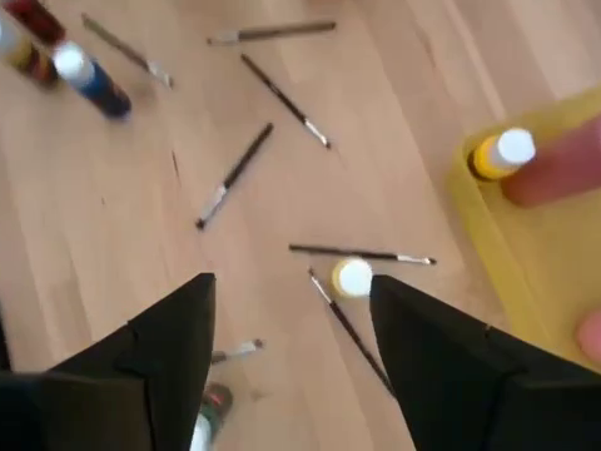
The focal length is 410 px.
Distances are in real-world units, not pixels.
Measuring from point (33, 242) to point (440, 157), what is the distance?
0.436 metres

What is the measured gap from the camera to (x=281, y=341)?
1.304 feet

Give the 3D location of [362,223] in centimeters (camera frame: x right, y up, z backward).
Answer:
(6.0, 0.2, -41.1)

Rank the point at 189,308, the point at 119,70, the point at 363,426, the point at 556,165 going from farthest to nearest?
the point at 119,70, the point at 363,426, the point at 556,165, the point at 189,308

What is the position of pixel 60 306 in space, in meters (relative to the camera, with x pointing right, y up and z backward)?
(-0.252, -0.085, -0.404)

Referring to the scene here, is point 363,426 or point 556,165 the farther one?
point 363,426

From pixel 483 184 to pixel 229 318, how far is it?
0.281m

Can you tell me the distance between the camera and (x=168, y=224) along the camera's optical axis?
413 millimetres

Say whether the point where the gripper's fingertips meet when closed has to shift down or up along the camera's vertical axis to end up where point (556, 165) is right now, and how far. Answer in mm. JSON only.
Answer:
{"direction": "up", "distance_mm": 62}

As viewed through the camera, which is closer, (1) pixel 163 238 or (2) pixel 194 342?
(2) pixel 194 342

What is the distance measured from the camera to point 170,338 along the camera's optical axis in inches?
2.66

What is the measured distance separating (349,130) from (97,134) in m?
0.274

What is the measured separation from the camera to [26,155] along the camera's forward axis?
425 millimetres

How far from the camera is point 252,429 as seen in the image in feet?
1.271

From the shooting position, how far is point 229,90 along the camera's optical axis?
0.430 m

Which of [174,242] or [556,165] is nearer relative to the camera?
[556,165]

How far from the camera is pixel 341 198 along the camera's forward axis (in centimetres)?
41.4

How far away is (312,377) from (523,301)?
0.639 ft

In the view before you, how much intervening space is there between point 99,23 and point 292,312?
1.280 feet

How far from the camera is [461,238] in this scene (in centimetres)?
40.8

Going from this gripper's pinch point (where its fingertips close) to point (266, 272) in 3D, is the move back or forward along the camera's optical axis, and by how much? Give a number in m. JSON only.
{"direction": "forward", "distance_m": 0.296}

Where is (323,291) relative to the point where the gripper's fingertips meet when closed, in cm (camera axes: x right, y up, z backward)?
(2.2, -4.7, -29.3)

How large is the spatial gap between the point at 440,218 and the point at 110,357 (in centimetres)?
38.8

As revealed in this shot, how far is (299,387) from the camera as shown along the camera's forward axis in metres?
0.392

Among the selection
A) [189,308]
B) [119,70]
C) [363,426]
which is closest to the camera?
[189,308]

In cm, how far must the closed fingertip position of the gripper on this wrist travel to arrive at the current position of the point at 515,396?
5.9

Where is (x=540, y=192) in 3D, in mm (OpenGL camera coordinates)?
(201, 28, -362)
